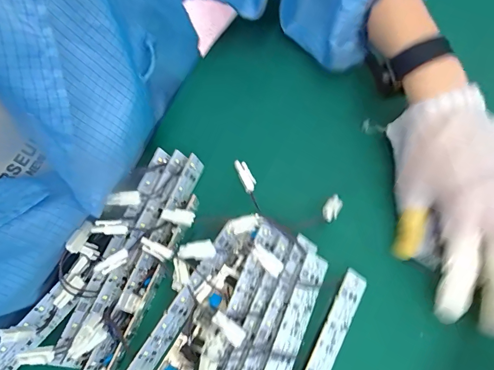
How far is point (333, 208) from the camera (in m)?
0.295
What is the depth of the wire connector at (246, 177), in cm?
30.5
